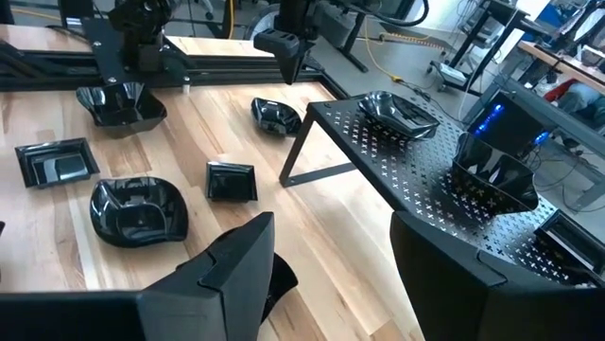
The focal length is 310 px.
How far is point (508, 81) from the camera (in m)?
2.63
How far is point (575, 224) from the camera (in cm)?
30.1
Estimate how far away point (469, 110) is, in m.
3.18
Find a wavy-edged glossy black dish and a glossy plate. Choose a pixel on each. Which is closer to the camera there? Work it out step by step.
Wavy-edged glossy black dish: pixel (139, 218), depth ≈ 32.3 cm
Glossy plate: pixel (230, 176), depth ≈ 39.9 cm
Comparison: 32.3 < 39.9
Closer: wavy-edged glossy black dish
